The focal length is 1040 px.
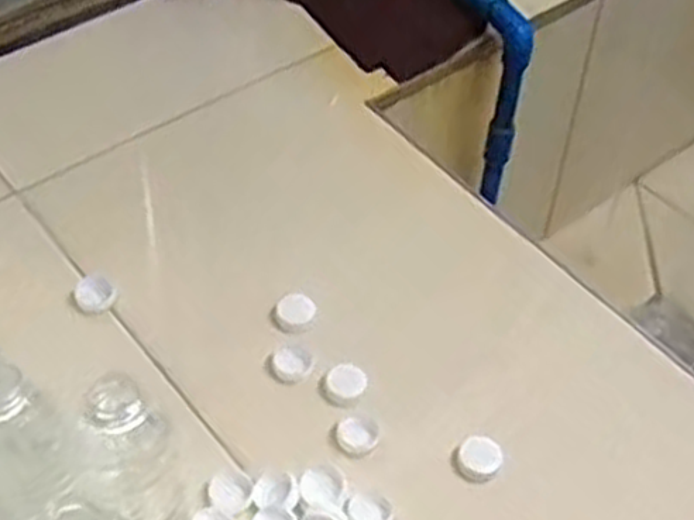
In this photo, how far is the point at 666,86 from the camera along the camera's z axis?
1.586 metres

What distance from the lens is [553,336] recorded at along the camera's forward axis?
32.16 inches

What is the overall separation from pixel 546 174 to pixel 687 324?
0.264 meters

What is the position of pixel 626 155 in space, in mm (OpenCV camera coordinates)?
(437, -163, 1643)

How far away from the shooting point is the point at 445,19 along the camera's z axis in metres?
1.030

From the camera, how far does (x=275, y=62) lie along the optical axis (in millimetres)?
1053

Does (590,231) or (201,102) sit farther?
(590,231)

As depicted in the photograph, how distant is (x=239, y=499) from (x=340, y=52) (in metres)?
0.487

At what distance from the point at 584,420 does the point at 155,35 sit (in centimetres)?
58.2

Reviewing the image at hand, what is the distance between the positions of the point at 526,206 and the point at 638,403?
63.8cm

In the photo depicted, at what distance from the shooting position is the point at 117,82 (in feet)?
3.626

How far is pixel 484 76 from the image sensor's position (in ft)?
3.337

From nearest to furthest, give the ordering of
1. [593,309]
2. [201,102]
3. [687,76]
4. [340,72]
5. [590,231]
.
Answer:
[593,309] → [340,72] → [201,102] → [590,231] → [687,76]

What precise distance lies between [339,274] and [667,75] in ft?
2.796

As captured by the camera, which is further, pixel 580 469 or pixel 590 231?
pixel 590 231

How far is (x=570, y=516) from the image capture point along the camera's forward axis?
84.4 cm

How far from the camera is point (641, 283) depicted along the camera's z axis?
1.418 meters

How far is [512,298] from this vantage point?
0.833m

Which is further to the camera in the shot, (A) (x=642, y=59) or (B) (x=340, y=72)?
(A) (x=642, y=59)

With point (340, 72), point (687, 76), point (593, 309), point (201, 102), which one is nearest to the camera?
point (593, 309)

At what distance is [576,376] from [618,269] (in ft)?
2.127

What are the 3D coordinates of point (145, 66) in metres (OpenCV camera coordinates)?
(-0.212, -0.204, 1.094)

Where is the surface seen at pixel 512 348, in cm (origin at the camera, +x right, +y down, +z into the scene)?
(13.2, 7.1, 84.1)
